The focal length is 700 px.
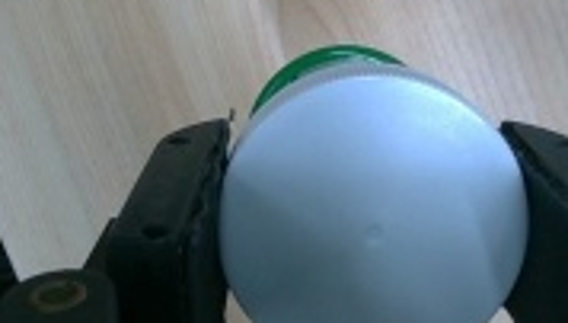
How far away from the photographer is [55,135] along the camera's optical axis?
0.850 feet

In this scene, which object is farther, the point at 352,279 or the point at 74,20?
the point at 74,20

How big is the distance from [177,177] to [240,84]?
172mm

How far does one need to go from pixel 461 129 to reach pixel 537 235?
16 mm

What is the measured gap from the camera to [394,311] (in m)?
0.089

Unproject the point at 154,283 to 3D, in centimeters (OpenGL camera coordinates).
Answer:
(-1.3, -1.3, -7.4)

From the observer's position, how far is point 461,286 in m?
0.088

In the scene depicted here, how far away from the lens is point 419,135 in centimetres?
8.5

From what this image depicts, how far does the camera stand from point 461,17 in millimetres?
252

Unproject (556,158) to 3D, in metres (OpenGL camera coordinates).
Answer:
(0.035, 0.000, -0.089)

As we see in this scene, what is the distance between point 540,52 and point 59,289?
0.223 m

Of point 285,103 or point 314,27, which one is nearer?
point 285,103

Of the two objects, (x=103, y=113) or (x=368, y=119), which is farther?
(x=103, y=113)

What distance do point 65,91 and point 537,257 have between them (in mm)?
208

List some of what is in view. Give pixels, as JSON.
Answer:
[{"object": "green band", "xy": [317, 65]}]

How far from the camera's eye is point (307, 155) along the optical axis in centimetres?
8.5

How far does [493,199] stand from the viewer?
0.284ft

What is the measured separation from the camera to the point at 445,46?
25.3 centimetres
